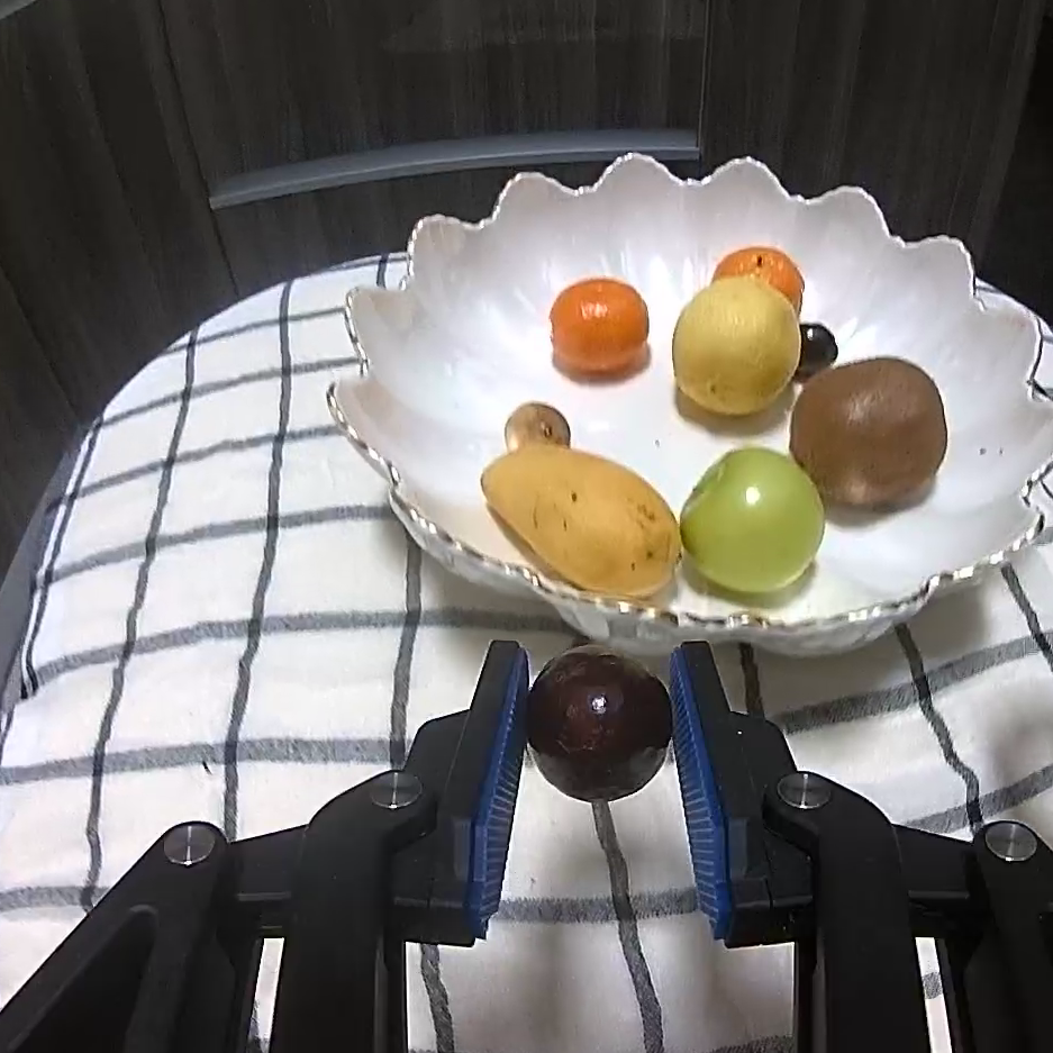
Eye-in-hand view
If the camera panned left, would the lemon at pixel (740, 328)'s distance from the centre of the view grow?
Yes.
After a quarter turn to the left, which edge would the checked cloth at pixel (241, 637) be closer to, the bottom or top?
Bottom.
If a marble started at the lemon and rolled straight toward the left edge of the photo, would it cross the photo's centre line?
Yes.
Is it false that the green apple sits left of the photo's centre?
Yes.
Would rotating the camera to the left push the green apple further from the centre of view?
Yes.
